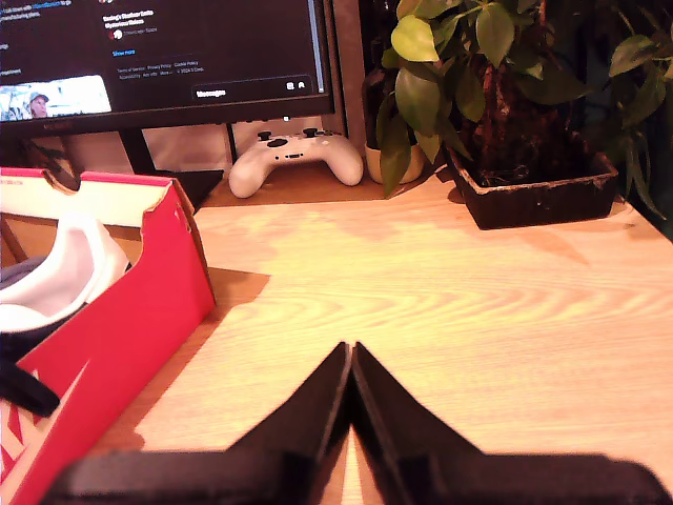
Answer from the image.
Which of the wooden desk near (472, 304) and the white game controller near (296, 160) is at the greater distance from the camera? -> That would be the white game controller.
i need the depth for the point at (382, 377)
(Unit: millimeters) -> Estimated at 107 mm.
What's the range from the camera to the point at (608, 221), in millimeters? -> 430 mm or so.
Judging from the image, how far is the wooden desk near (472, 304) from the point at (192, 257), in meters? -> The distance is about 0.208 m.
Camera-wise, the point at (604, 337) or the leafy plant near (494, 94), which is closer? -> It's the point at (604, 337).
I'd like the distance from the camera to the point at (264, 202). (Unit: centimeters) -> That's 55.2 cm.
